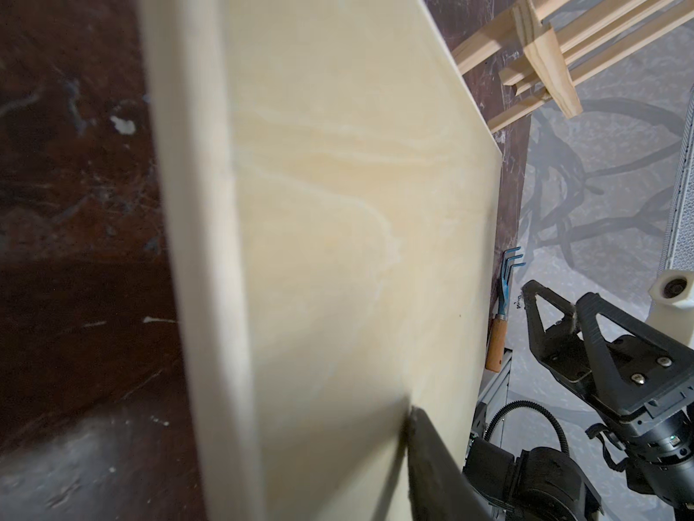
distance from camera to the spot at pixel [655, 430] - 23.8 centimetres
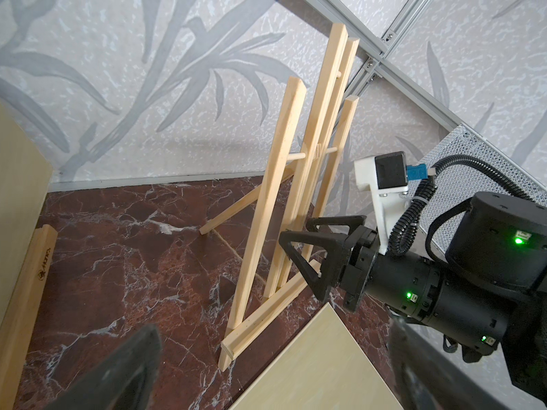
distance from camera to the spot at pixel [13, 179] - 24.8 centimetres
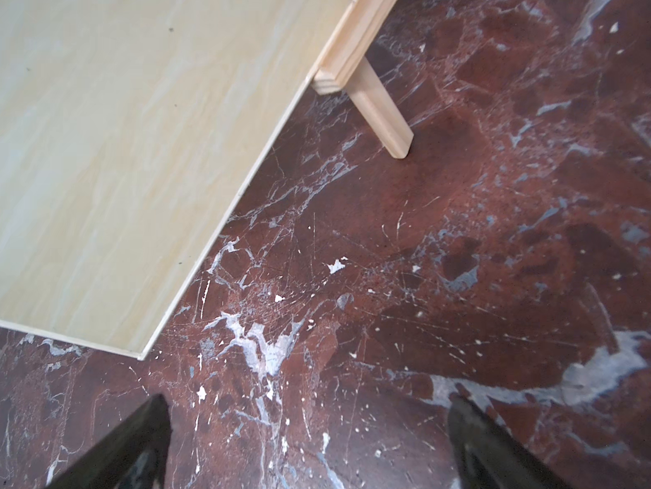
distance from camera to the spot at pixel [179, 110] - 11.1 centimetres
